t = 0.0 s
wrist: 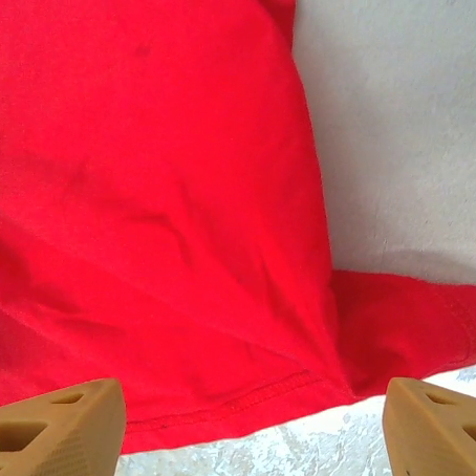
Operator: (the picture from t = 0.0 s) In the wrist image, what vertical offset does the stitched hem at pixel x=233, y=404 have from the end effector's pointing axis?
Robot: down by 3.9 inches
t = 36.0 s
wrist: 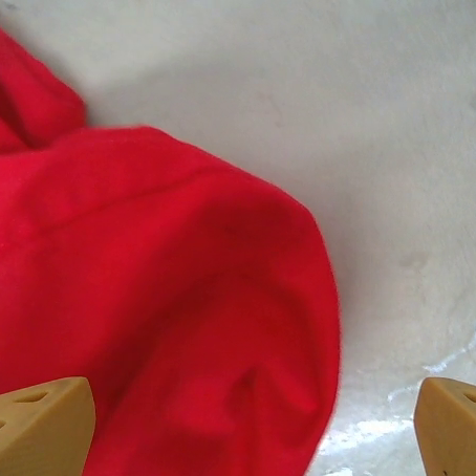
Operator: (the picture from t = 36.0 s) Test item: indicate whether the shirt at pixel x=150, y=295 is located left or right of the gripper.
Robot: left
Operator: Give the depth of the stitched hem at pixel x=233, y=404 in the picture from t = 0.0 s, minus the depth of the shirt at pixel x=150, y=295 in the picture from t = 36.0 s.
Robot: 3.8 inches
